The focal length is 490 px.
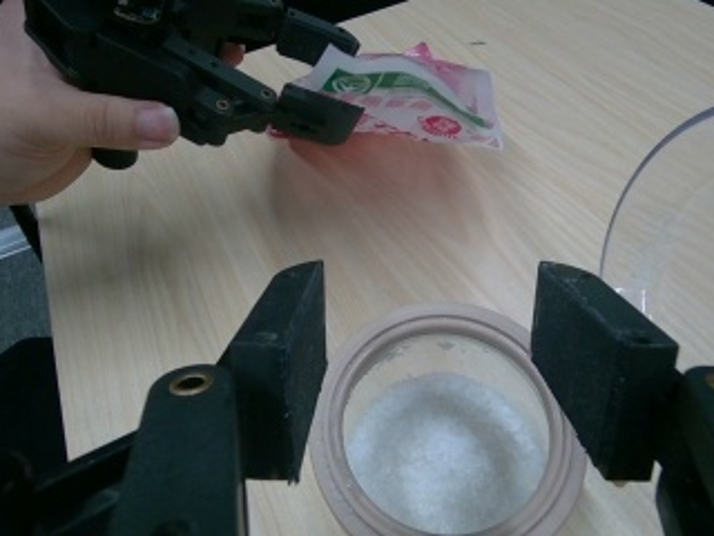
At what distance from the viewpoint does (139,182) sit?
360 mm

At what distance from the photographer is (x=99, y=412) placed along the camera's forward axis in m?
0.254

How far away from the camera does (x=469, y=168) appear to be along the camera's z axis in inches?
13.08

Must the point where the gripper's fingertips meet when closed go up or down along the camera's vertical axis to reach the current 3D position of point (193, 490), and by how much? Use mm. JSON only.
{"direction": "down", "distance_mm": 17}

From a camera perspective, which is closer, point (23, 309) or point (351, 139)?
point (351, 139)

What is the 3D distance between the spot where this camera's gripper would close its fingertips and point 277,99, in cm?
14.5

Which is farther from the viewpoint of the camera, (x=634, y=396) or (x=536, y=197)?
(x=536, y=197)

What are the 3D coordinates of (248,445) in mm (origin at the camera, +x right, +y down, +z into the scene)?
(-16, 27, 76)

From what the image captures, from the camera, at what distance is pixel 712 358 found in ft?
0.757

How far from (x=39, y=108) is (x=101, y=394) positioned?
0.465 feet

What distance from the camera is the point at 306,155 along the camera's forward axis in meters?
0.359

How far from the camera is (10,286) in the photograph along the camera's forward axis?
1.144m

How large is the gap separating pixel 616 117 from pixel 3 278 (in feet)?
4.251

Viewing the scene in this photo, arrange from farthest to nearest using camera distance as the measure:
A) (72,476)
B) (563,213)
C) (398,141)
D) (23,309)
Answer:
(23,309), (398,141), (563,213), (72,476)

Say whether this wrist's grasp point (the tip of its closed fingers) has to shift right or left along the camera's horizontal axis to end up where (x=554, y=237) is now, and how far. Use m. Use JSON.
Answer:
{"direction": "right", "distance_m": 0.104}

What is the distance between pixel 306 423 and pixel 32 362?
344 millimetres

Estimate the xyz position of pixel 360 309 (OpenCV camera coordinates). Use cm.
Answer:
(0.3, 2.3, 27.3)

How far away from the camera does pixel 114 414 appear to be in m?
0.252

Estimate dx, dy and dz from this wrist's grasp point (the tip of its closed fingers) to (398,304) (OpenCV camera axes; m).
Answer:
(0.007, 0.014, 0.161)

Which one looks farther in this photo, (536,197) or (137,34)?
(536,197)

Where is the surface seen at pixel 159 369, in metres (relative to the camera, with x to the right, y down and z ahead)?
(-0.104, 0.054, 0.265)

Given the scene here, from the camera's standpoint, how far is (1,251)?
1.203 m

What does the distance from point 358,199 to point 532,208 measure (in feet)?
0.372

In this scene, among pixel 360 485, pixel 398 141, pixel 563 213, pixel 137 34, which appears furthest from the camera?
pixel 398 141

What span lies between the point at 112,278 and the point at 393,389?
0.221 meters

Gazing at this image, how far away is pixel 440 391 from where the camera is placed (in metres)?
0.159

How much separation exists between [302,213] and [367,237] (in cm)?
4.9
